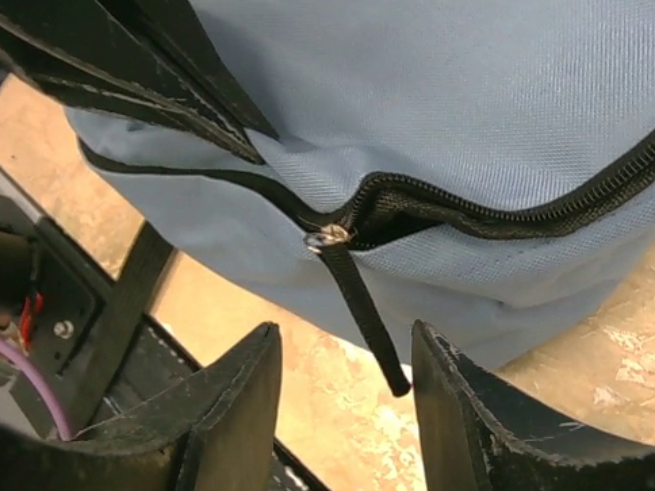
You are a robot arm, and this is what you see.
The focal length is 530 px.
Operator: From where this photo was taken, how far away is the point at [164, 288]? Round it.
Robot: 38 cm.
Operator: What's the depth of the point at [48, 284] in this frame? Round it.
Robot: 44 cm.
Operator: How do the point at [604, 218] and the point at [489, 117] compare, which is closer to the camera?
Robot: The point at [604, 218].
Operator: Who's closer to the camera, the point at [424, 376] or the point at [592, 98]?
Robot: The point at [424, 376].
Operator: Give me the range from the camera to the point at [513, 294]. Round it.
Robot: 17 cm.
Operator: Compute the norm of the vector from the point at [164, 288] to the point at [48, 284]. Round it.
Robot: 12 cm.
Operator: How much is the distance from the point at [604, 218] to the point at [424, 376]? Round it.
Robot: 7 cm.
Operator: distance the point at [489, 117] and the point at [513, 294]
Round it.
Robot: 6 cm.
